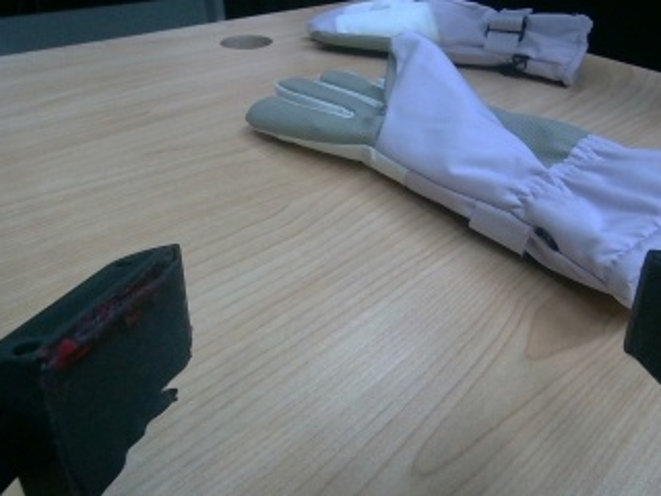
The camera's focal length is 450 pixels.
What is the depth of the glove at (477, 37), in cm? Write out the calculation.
Physical span ≈ 23.7 cm
Edge pixels: (313, 18), (586, 51)
Apparent span = sqrt((586 - 313)^2 + (51 - 18)^2) = 275 px
Distance = focal length * physical span / apparent span = 450 * 23.7 / 275 = 38.8 cm
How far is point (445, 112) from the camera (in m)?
0.216
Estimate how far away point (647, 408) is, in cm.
14.2
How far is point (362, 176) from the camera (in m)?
0.248
